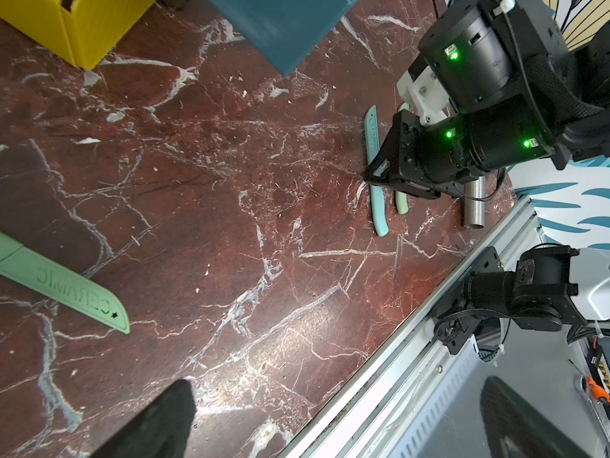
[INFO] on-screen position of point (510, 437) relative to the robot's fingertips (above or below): below
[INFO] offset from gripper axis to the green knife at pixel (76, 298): left by 0.183 m, then down by 0.049 m
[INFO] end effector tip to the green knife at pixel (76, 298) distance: 0.214 m
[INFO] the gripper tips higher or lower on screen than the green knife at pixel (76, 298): lower
